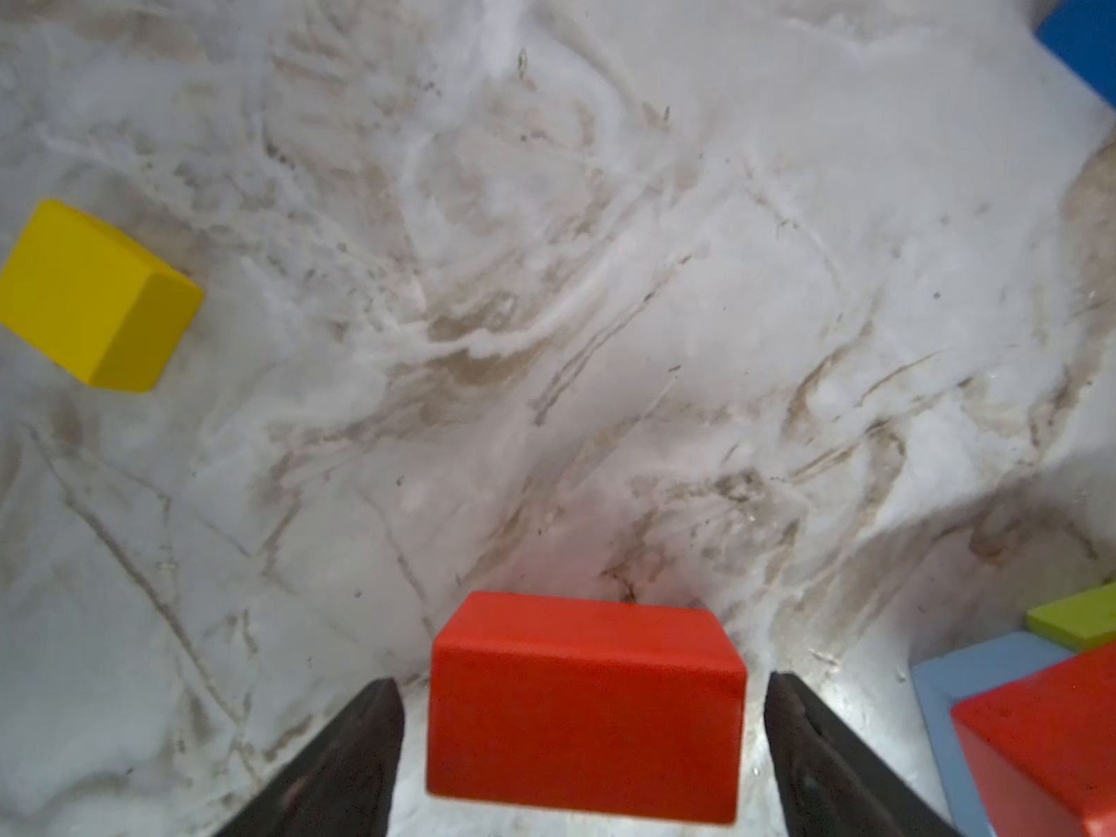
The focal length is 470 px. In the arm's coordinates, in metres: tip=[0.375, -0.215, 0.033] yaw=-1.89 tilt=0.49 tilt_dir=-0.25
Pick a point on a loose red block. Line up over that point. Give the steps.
Loose red block: at (589, 724)
Where the gripper would land: (583, 713)
Gap right in the picture: about 0.001 m
Gap up in the picture: about -0.002 m
Picture right, in the arm's axes = (cos(yaw), sin(yaw)) = (cos(-1.89), sin(-1.89)) = (-0.314, -0.949)
Picture up, in the arm's axes = (-sin(yaw), cos(yaw)) = (0.949, -0.314)
Move = gap right * picture right + gap up * picture up = 0.001 * (-0.314, -0.949) + (-0.002) * (0.949, -0.314) = (-0.002, 0.000) m
New position = tip + move = (0.375, -0.215) + (-0.002, 0.000) = (0.373, -0.215) m
Distance to move = sqrt((-0.002)^2 + 0.000^2) = 0.002 m
Lined up already (within 0.02 m)? 0.002 < 0.02, so yes
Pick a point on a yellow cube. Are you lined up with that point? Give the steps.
Yellow cube: at (91, 297)
Where the gripper would land: (583, 713)
Gap right in the picture: about -0.111 m
Gap up in the picture: about 0.082 m
Picture right, in the arm's axes = (cos(yaw), sin(yaw)) = (cos(-1.89), sin(-1.89)) = (-0.314, -0.949)
Picture up, in the arm's axes = (-sin(yaw), cos(yaw)) = (0.949, -0.314)
Move = gap right * picture right + gap up * picture up = -0.111 * (-0.314, -0.949) + 0.082 * (0.949, -0.314) = (0.113, 0.080) m
New position = tip + move = (0.375, -0.215) + (0.113, 0.080) = (0.488, -0.135) m
Distance to move = sqrt(0.113^2 + 0.080^2) = 0.138 m
Lined up (within 0.02 m)? 0.138 >= 0.02, so no
